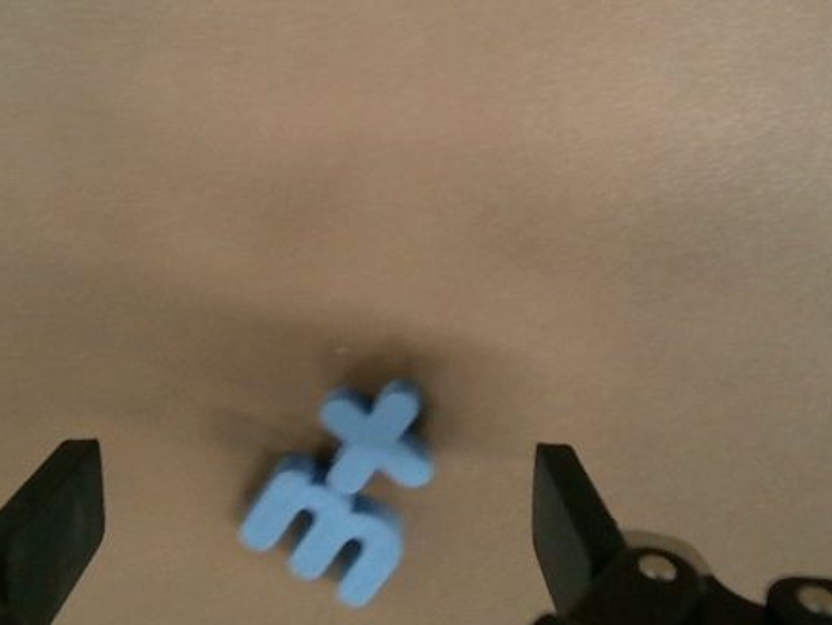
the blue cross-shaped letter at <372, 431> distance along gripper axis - 0.6 centimetres.
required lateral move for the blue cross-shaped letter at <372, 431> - Right.
